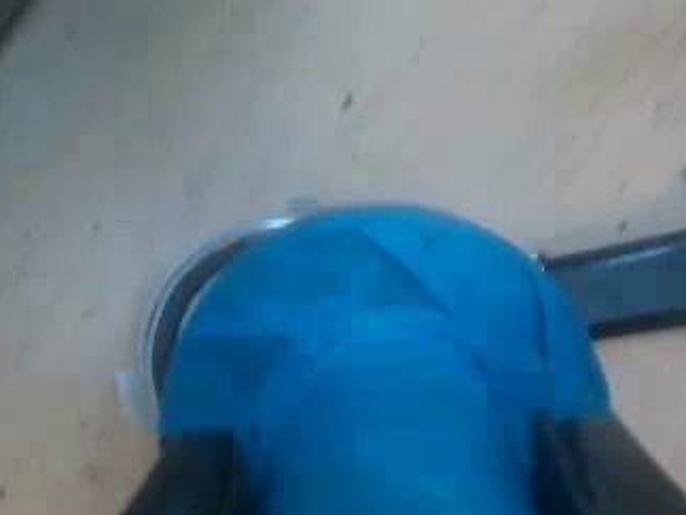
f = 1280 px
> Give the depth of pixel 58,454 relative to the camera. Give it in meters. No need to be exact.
0.29 meters.
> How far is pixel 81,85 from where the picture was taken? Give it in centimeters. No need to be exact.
31 centimeters.
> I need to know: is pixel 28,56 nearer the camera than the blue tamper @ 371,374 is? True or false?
False.
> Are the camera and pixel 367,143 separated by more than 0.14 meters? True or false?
True.
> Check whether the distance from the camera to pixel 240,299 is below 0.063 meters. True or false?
False.
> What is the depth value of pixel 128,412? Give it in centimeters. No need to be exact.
29 centimeters.
